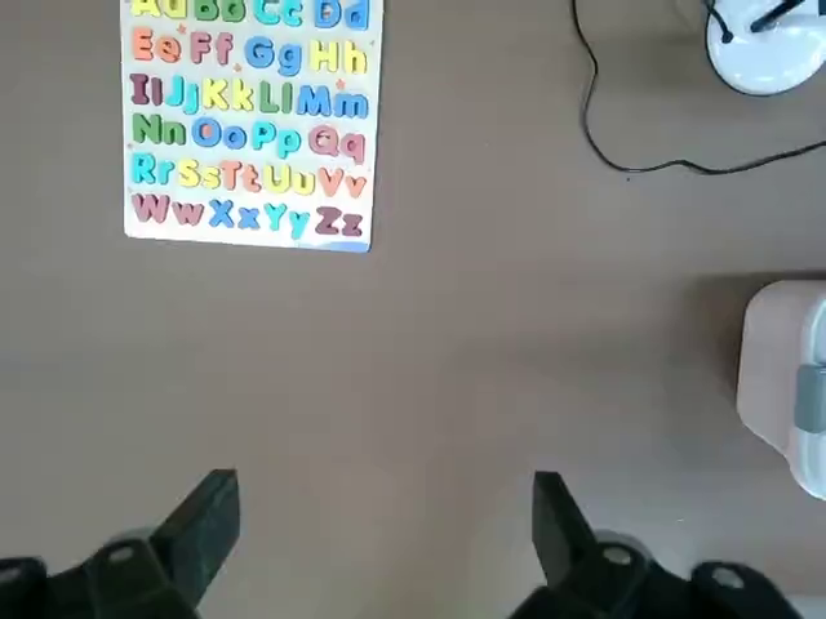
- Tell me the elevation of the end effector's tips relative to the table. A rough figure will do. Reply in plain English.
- The tips are 47 centimeters up.
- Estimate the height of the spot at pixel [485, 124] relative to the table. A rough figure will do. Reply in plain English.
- Its height is 0 centimeters.
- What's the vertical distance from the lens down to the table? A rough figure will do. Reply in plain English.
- It's 61 centimeters up.
